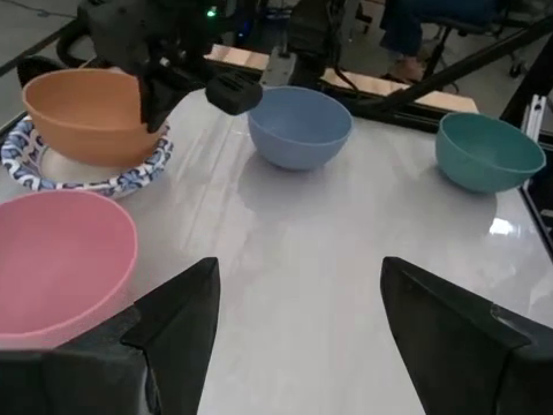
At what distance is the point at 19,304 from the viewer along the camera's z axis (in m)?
0.33

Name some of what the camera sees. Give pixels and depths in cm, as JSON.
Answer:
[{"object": "blue-patterned white bowl", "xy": [83, 173], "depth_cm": 45.7}, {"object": "orange bowl", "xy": [88, 115], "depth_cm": 47.2}]

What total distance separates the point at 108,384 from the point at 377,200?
1.703 ft

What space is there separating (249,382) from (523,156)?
525 mm

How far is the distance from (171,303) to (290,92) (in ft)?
1.79

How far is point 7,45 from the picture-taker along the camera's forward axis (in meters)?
2.36

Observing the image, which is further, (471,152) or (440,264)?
(471,152)

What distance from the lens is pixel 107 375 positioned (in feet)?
0.15

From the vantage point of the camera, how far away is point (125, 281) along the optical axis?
294 mm

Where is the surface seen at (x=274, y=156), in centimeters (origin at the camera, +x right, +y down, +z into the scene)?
(-0.3, -7.0, 51.3)

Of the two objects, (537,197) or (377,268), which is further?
(537,197)

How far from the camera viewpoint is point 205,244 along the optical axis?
0.43 m

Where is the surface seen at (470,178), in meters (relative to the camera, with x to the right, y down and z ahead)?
(0.278, -0.042, 0.542)

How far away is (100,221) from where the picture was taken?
35.6cm

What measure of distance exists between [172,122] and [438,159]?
42.0cm

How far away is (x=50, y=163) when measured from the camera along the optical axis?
46.1cm

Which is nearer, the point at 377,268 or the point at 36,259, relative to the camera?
the point at 36,259

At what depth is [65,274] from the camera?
0.36 meters
